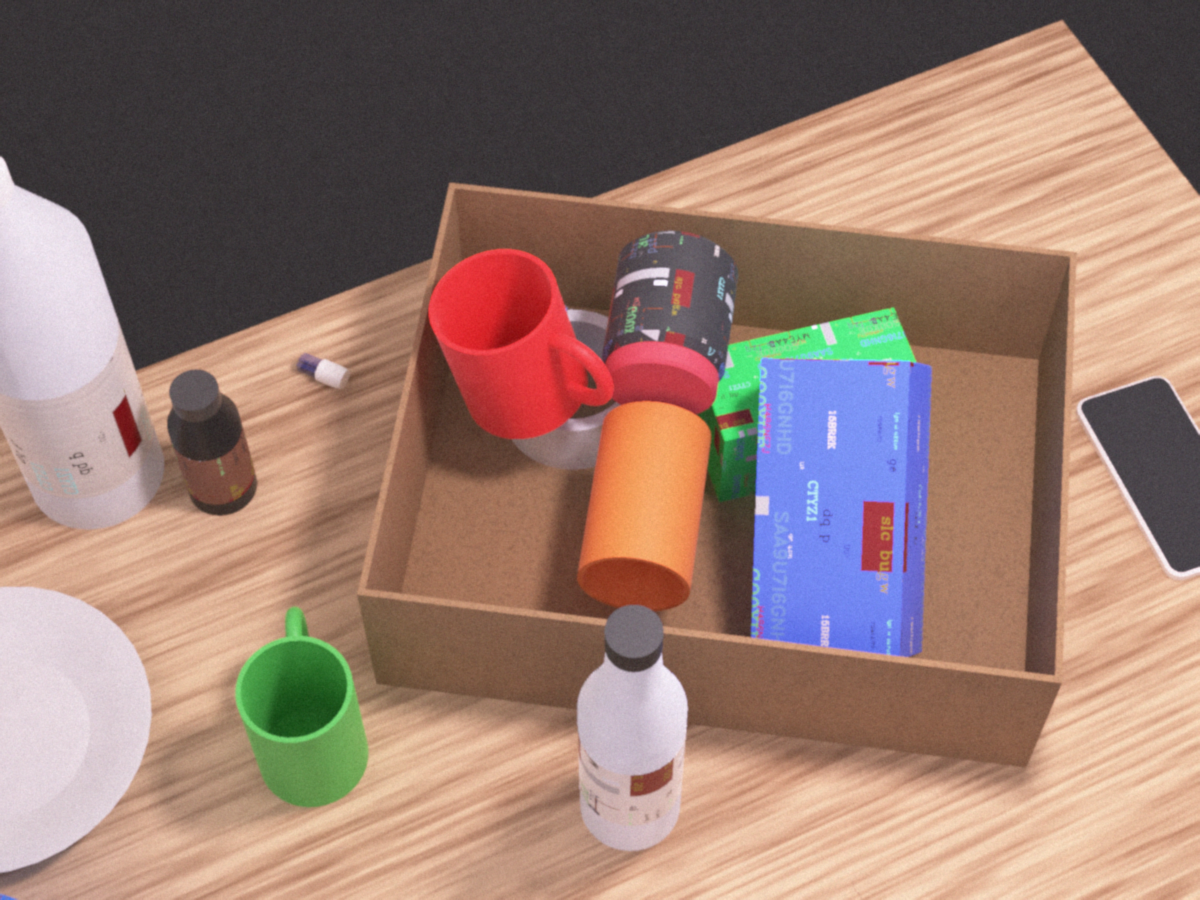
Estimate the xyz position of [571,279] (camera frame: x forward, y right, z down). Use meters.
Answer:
(1.450, -0.019, -0.115)

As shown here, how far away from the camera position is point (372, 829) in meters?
1.28

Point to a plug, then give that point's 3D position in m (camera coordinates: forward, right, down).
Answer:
[323, 370], at (1.438, -0.184, -0.053)

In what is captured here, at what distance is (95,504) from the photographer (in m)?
1.37

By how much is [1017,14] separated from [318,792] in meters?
1.78

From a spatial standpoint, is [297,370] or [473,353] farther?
[297,370]

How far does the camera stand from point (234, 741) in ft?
4.31

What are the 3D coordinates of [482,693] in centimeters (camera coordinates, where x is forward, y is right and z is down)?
(132.4, -7.2, 14.9)

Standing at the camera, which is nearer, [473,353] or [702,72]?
[473,353]

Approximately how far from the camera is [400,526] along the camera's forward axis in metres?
1.33

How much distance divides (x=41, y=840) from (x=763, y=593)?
0.45 metres

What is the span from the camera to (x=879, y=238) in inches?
53.74

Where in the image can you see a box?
(842,504)

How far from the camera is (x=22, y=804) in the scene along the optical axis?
4.231 ft

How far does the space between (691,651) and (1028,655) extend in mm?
230

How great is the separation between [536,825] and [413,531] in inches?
8.39

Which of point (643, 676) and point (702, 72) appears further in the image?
point (702, 72)

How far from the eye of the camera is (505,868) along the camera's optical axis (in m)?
1.27

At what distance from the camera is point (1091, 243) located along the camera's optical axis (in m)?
1.51
